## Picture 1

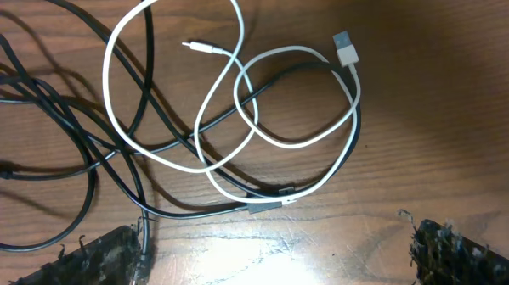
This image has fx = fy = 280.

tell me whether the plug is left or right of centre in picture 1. right
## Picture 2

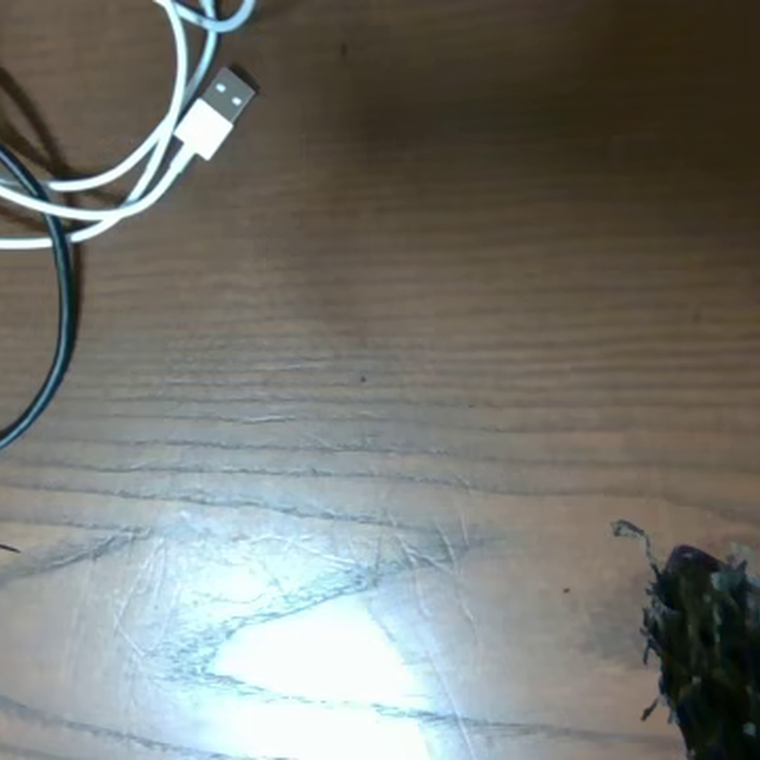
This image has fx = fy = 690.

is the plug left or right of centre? left
